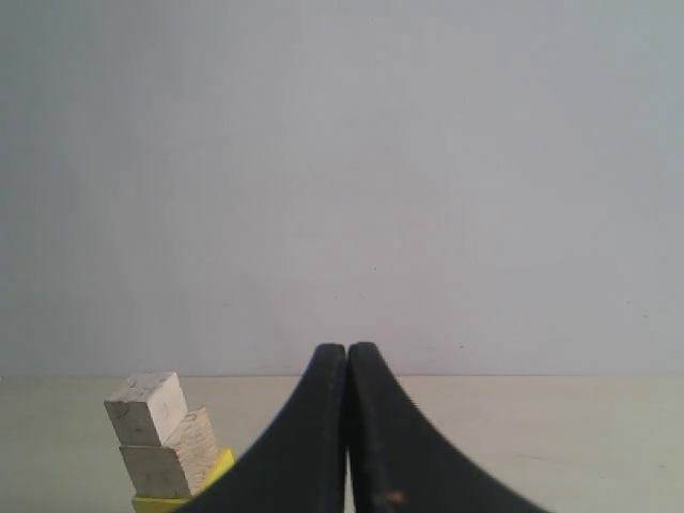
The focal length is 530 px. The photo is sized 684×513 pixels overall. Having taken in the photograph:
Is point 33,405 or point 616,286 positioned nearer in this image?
point 616,286

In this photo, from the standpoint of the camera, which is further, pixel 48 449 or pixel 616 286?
pixel 48 449

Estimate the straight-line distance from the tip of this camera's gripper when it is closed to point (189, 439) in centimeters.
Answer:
33.0

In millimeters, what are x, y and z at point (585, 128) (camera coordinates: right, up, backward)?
(249, 110, -541)

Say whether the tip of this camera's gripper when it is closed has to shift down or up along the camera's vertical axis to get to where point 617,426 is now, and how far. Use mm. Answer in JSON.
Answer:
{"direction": "down", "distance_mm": 166}

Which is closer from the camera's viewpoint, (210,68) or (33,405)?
(210,68)

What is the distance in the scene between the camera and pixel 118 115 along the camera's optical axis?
69.7 centimetres

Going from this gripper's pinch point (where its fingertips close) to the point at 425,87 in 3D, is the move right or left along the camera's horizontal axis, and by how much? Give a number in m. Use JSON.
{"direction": "right", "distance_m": 0.091}

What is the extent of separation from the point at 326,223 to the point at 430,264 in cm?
14.0

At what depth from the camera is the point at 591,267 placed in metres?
0.591

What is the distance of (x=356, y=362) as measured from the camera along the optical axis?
0.340 ft

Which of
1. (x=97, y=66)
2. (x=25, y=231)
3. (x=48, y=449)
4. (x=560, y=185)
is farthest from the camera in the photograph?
(x=25, y=231)

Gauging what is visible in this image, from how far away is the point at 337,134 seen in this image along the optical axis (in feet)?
2.033

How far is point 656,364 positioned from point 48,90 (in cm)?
83.4

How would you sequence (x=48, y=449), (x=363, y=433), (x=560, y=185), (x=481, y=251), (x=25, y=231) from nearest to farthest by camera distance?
(x=363, y=433) → (x=560, y=185) → (x=481, y=251) → (x=48, y=449) → (x=25, y=231)

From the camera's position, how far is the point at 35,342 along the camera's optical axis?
919 mm

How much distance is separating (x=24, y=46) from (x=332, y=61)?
0.422 metres

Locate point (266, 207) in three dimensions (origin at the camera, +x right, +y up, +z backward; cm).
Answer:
(-9.6, 3.7, -68.7)

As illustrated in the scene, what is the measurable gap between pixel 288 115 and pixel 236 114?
68mm

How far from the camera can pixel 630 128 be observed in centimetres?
52.9

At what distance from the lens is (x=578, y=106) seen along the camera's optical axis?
0.535 metres

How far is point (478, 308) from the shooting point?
65.3cm

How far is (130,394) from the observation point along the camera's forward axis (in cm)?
39.0

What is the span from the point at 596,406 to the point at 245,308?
46.3 centimetres

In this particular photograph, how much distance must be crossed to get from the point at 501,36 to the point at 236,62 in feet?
0.976

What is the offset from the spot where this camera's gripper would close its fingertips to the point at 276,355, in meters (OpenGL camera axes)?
(-0.096, -0.142, -0.659)

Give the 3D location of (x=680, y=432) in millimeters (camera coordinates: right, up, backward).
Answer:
(340, -196, -531)
